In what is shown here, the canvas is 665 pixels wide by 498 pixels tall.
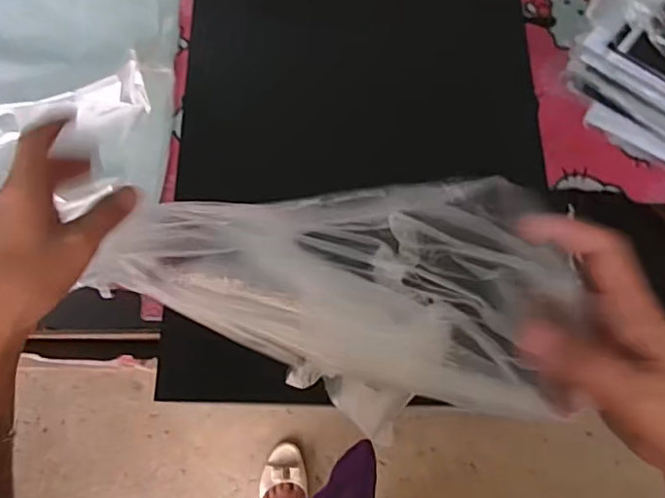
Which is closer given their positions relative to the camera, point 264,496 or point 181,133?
point 181,133

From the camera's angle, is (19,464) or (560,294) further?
(19,464)

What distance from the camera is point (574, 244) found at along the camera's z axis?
13.05 inches

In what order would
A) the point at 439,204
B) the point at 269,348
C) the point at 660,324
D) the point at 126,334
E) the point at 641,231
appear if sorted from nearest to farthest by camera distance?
the point at 660,324
the point at 439,204
the point at 269,348
the point at 126,334
the point at 641,231

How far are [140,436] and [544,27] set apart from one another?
1203 mm

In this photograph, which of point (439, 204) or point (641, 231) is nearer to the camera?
point (439, 204)

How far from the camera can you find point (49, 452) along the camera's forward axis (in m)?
1.363

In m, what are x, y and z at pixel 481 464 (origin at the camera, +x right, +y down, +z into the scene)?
(0.341, 0.496, 1.404)

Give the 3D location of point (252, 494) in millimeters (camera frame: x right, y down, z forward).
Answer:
(-184, 564, 1364)

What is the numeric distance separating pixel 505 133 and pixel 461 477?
3.277ft

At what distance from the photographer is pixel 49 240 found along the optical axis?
1.127ft

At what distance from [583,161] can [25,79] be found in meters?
0.616

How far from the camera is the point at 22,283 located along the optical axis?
333 millimetres

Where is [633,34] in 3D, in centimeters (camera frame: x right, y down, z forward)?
(27.0, -19.4, 56.0)

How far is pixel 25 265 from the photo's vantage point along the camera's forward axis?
1.095ft

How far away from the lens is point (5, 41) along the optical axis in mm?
672

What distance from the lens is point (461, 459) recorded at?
4.612 ft

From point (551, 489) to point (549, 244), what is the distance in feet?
4.028

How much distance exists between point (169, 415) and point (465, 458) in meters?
0.701

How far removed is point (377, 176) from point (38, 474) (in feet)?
3.813

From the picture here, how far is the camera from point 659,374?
29.9 centimetres

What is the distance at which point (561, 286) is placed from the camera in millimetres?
337

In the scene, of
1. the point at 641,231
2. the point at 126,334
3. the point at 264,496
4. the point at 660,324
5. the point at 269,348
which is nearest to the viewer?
the point at 660,324
